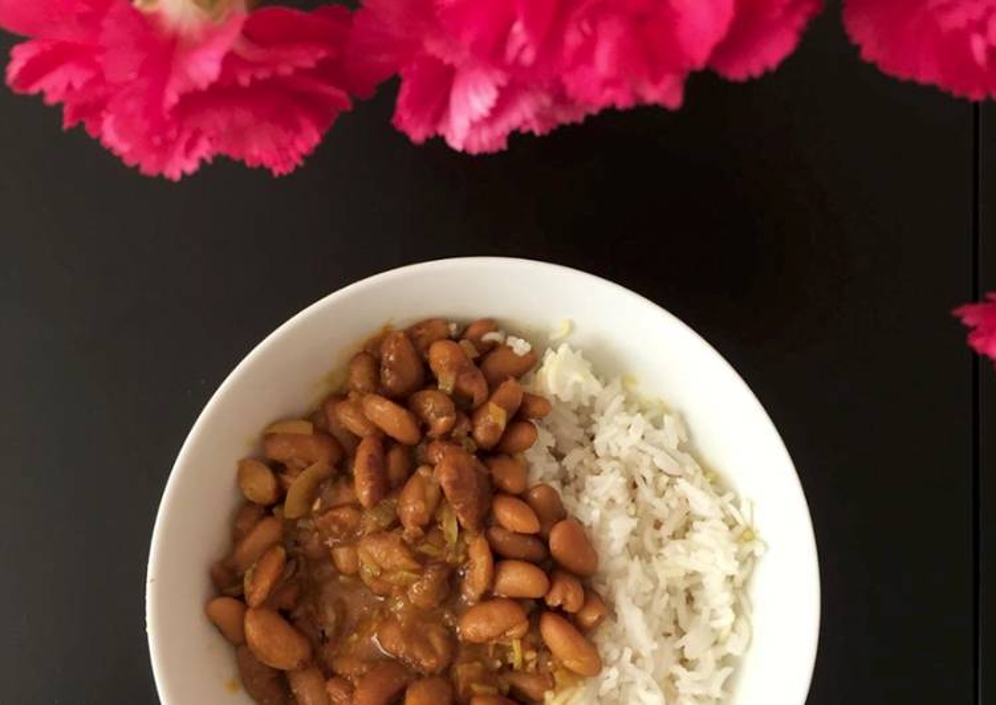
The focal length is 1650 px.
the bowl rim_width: 0.129 metres.
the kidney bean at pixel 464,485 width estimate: 0.010 metres.
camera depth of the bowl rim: 0.373 metres.
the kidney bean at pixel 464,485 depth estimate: 0.370 metres.
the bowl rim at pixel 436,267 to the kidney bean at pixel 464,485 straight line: 0.050 metres.
